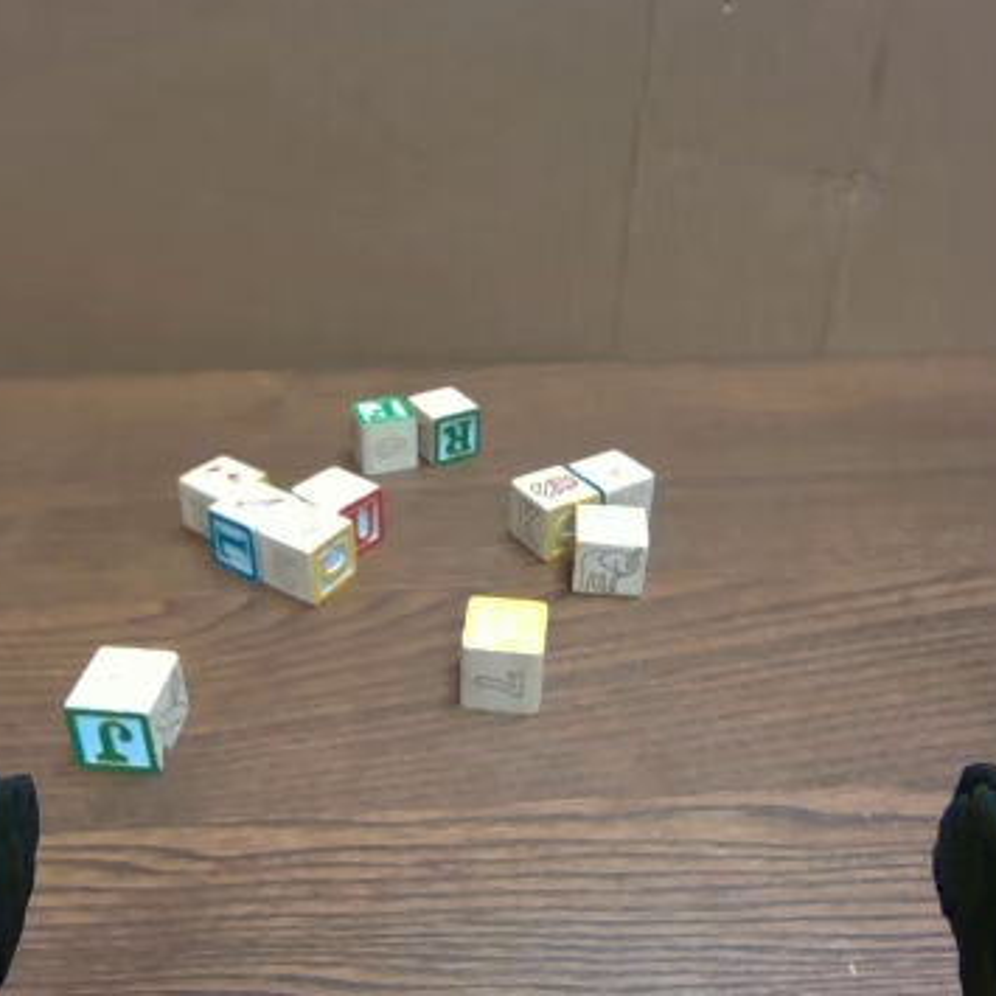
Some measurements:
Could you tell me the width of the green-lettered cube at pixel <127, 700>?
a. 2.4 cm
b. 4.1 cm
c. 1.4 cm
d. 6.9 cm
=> b
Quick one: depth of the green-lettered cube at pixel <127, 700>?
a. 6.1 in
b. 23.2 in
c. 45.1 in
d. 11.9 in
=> d
